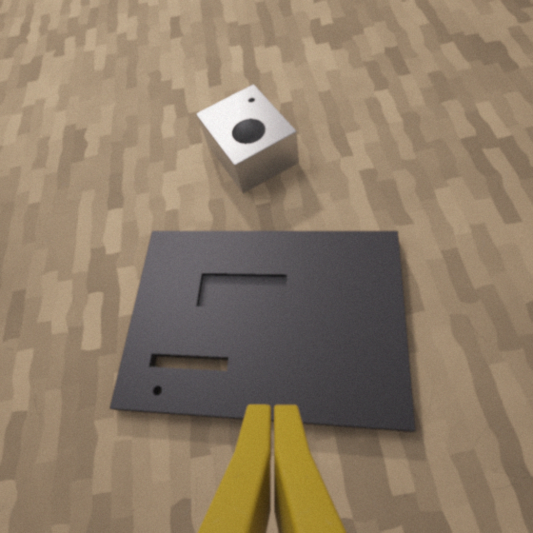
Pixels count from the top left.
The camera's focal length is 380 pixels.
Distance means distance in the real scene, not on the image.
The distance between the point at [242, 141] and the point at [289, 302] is 147 mm.
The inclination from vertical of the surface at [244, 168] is 0 degrees.
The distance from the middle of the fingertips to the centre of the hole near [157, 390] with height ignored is 91 mm.
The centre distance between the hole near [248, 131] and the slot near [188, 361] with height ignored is 177 mm.
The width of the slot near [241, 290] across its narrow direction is 26 mm.
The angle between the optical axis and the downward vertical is 27 degrees.
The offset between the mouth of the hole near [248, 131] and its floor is 19 mm.
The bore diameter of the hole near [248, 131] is 28 mm.
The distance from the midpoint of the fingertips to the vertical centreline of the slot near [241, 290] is 102 mm.
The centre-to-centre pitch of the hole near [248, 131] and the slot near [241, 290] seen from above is 124 mm.
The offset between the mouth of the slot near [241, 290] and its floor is 5 mm.
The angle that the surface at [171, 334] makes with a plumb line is 90 degrees.
